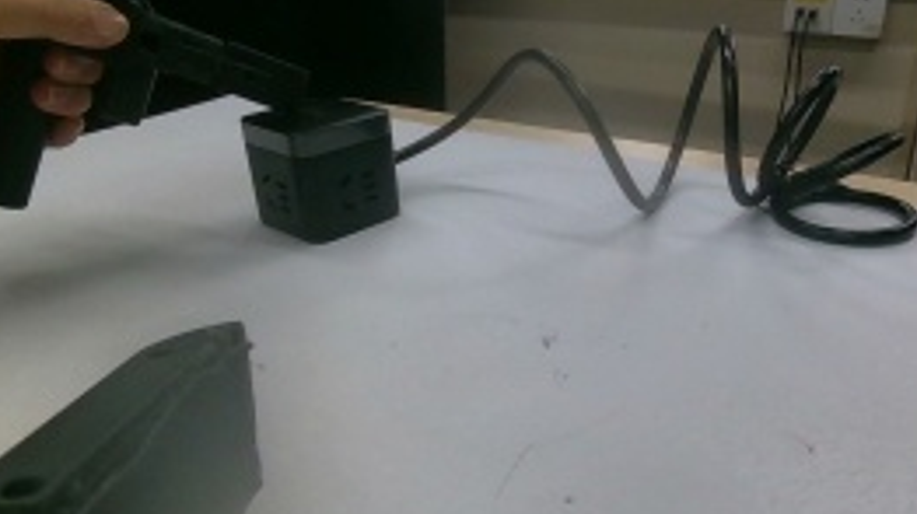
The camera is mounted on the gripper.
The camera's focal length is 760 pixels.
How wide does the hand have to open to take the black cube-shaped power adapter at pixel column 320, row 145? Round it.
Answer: I'd put it at 7 centimeters.
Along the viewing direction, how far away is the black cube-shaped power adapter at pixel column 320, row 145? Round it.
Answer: Estimated at 36 centimeters.
